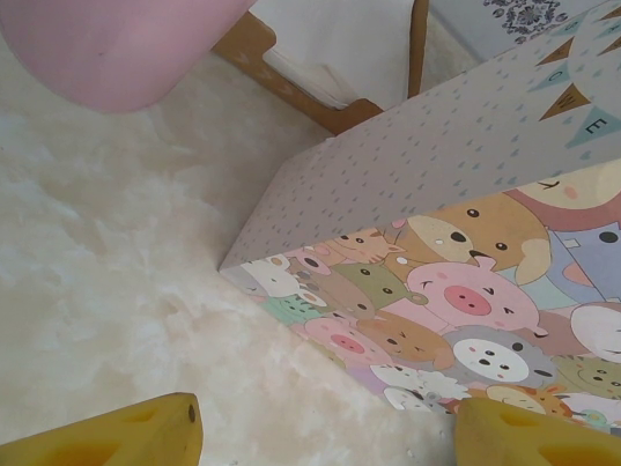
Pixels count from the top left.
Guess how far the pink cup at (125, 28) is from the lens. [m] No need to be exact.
Roughly 0.22 m.
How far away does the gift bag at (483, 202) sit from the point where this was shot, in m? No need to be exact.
Roughly 0.16 m.
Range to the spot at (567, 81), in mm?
167 mm.
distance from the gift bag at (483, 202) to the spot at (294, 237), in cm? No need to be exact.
approx 12 cm
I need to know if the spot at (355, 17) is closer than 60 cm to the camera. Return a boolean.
True
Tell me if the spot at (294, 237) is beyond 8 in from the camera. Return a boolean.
True
